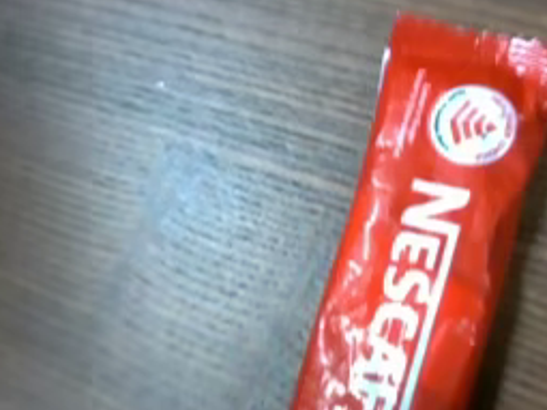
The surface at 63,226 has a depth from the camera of 16 cm.
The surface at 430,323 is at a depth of 12 cm.
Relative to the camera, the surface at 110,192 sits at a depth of 16 cm.
